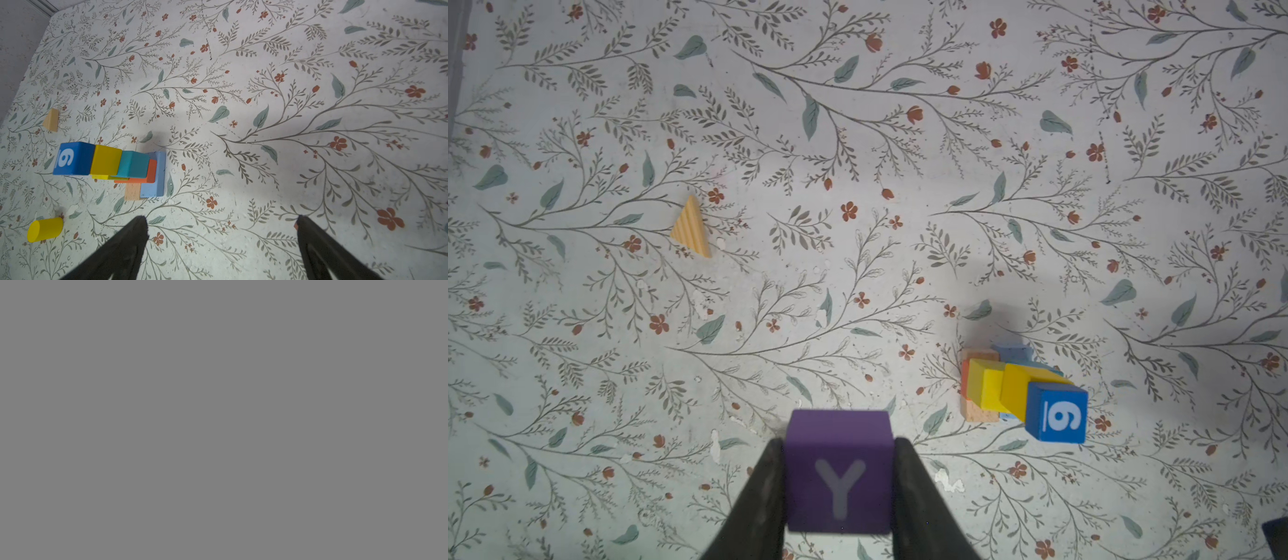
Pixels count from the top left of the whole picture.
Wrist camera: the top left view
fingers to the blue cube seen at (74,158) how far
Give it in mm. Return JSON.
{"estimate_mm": 152}
